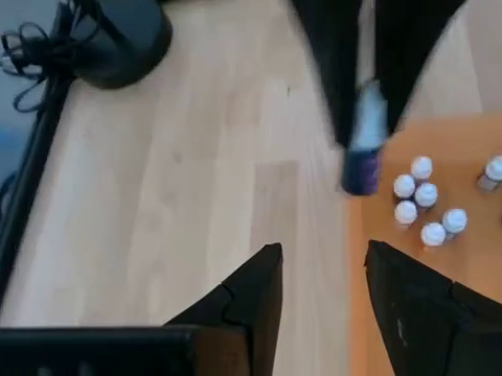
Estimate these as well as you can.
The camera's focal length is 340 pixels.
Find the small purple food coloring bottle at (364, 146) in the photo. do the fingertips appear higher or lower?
Lower
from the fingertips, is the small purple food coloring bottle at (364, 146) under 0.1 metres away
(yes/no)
Yes
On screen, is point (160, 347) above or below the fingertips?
Below
